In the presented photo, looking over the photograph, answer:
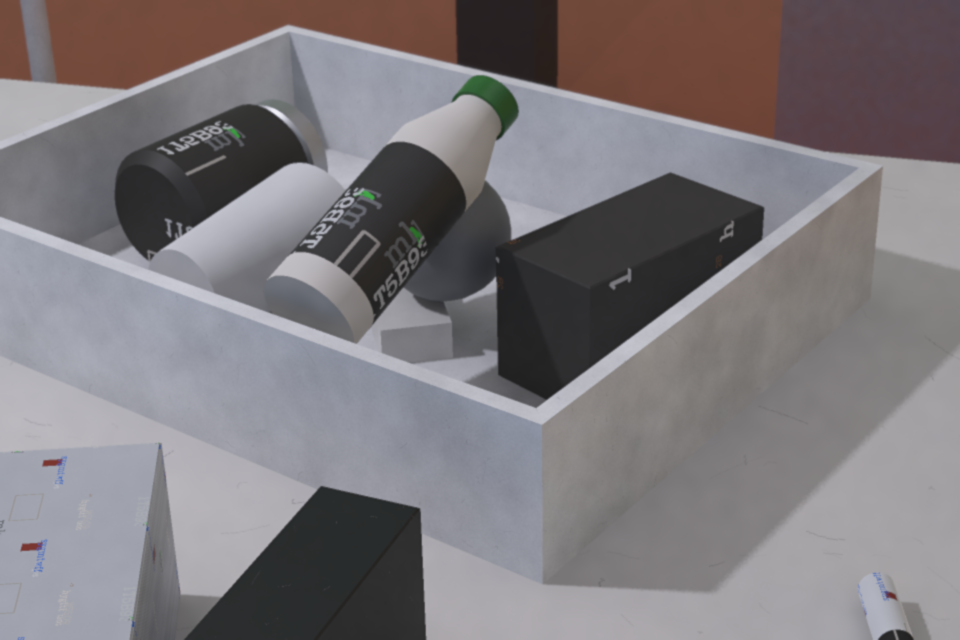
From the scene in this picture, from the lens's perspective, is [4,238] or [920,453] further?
[4,238]

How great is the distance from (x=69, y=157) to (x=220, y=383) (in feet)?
0.802

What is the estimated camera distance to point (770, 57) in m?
3.647

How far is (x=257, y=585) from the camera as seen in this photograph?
58.4 cm

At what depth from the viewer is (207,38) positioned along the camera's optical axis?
3.829 metres

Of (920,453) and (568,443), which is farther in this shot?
(920,453)

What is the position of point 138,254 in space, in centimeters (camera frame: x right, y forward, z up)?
(-18.9, 96.8, 3.6)

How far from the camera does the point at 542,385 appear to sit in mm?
817

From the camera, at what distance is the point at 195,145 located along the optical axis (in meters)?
0.923

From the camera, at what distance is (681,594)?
0.691m

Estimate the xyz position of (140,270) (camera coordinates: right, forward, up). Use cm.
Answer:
(-15.3, 78.7, 2.2)

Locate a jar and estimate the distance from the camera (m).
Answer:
(208, 169), 0.915 m

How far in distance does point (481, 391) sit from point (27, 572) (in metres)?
0.190

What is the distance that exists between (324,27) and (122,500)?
3334 millimetres

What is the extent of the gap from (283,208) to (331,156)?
0.724 feet

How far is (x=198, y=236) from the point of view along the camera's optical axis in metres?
0.846

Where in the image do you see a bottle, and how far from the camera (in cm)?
(392, 215), 76.5 cm

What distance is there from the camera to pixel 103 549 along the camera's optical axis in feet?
1.977

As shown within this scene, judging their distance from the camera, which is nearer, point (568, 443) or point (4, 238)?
point (568, 443)
